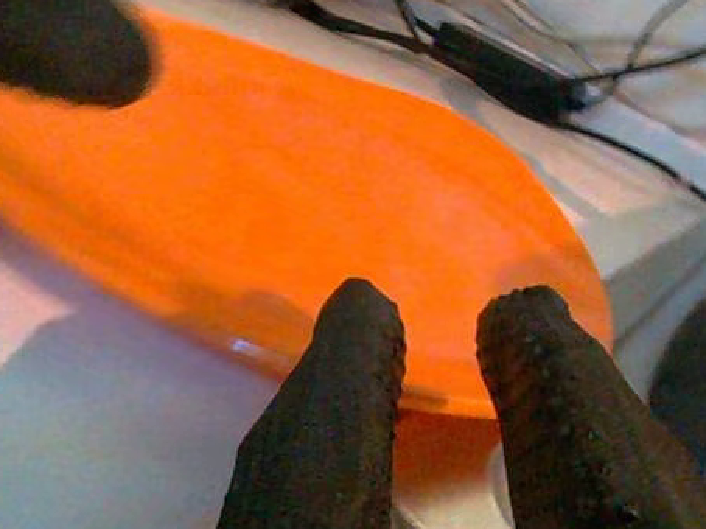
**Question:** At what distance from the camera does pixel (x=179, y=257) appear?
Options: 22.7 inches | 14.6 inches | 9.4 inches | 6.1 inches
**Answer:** 6.1 inches

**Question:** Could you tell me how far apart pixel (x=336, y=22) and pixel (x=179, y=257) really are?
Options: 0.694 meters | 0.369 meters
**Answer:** 0.369 meters

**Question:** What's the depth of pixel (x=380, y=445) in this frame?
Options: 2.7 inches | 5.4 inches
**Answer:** 2.7 inches

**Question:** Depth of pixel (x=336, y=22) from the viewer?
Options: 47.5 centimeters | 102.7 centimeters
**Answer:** 47.5 centimeters

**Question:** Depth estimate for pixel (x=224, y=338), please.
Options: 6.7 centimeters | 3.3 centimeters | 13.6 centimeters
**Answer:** 13.6 centimeters

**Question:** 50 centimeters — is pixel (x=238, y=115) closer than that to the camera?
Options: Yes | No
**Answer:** Yes

